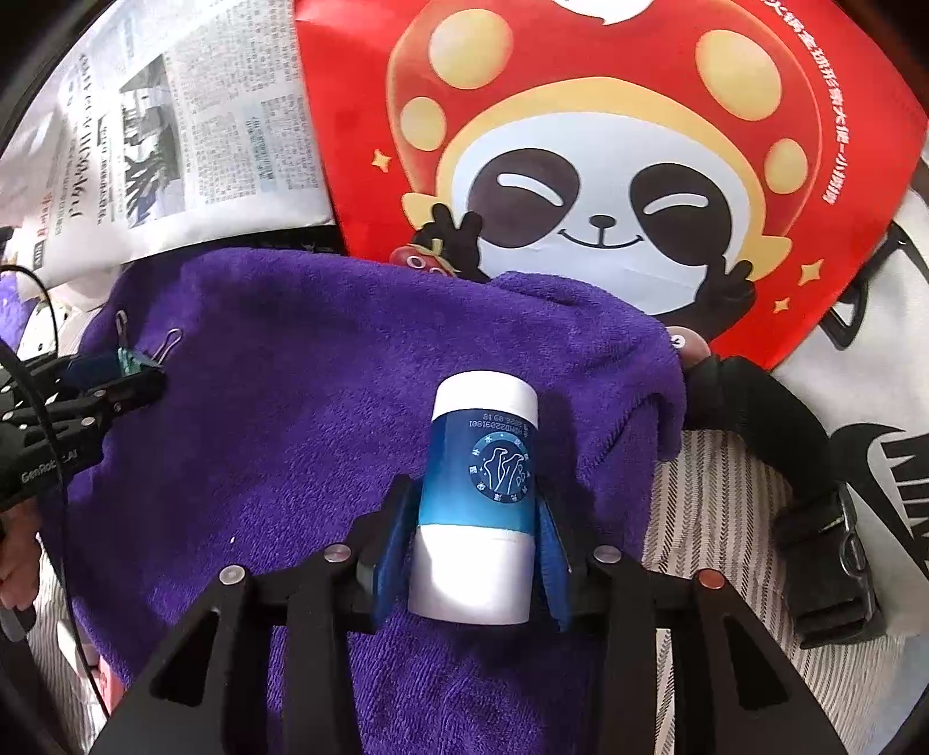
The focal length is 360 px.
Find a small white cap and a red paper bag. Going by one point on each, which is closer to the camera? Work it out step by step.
Small white cap: at (494, 391), depth ≈ 10.5 cm
Red paper bag: at (704, 161), depth ≈ 7.4 cm
Compare the depths: 7.4 < 10.5
Closer: red paper bag
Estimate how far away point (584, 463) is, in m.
0.118
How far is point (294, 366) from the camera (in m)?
0.151
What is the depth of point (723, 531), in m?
0.118
